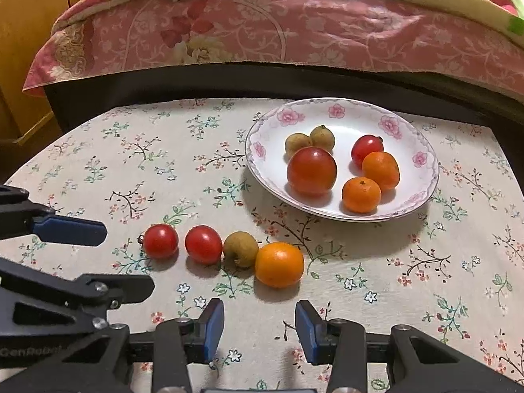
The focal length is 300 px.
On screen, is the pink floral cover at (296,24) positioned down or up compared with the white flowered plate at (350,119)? Up
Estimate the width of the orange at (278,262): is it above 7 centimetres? No
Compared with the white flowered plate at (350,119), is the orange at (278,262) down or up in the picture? Down
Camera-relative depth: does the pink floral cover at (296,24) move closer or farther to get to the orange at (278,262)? Closer
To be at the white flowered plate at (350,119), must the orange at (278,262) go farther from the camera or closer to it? Farther
